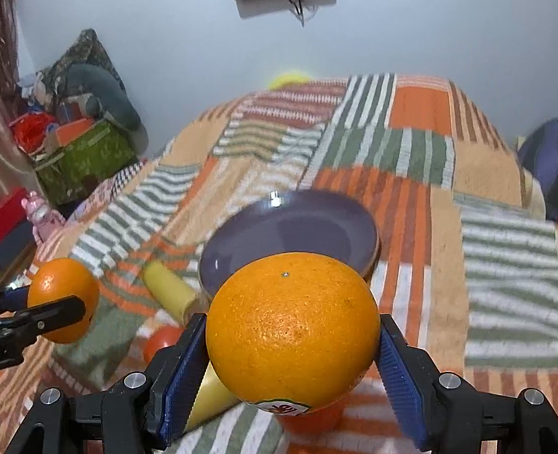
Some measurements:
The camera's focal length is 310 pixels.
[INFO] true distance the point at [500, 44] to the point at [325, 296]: 145.7 cm
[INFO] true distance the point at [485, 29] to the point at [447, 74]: 29.6 cm
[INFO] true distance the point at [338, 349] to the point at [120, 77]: 180.6 cm
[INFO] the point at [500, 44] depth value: 87.8 cm
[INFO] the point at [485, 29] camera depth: 86.5 cm
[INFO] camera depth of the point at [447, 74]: 106.0 cm
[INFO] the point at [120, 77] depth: 139.0 cm
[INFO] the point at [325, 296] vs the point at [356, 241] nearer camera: the point at [325, 296]
